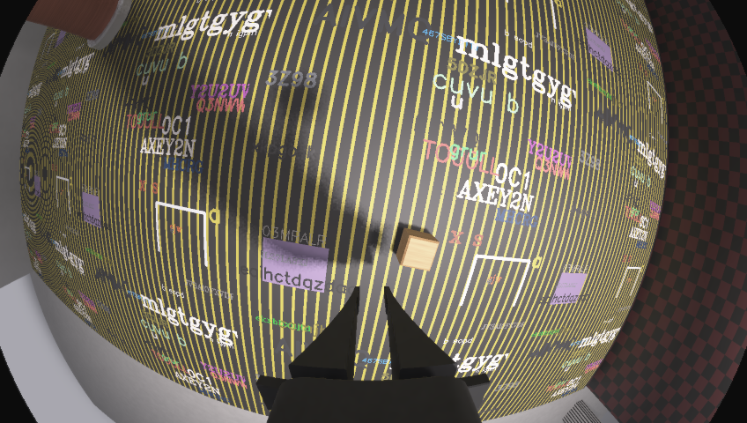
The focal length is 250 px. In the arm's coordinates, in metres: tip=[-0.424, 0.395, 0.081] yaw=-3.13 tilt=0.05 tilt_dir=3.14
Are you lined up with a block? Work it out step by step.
Block: pixel (417, 249)
Where the gripper would land: (369, 268)
Offset right in the image ~ 0.034 m
Offset up in the image ~ 0.024 m
Image right, in the arm's axes = (cos(yaw), sin(yaw)) = (cos(-3.13), sin(-3.13)) = (-1.000, -0.012)
Image up, in the arm's axes = (-sin(yaw), cos(yaw)) = (0.012, -1.000)
Move = offset right * image right + offset up * image up = 0.034 * (-1.000, -0.012) + 0.024 * (0.012, -1.000) = (-0.034, -0.024) m
New position = tip + move = (-0.424, 0.395) + (-0.034, -0.024) = (-0.458, 0.371) m
Distance to move = sqrt((-0.034)**2 + (-0.024)**2) = 0.042 m
Lined up (within 0.02 m)? 0.042 >= 0.02, so no
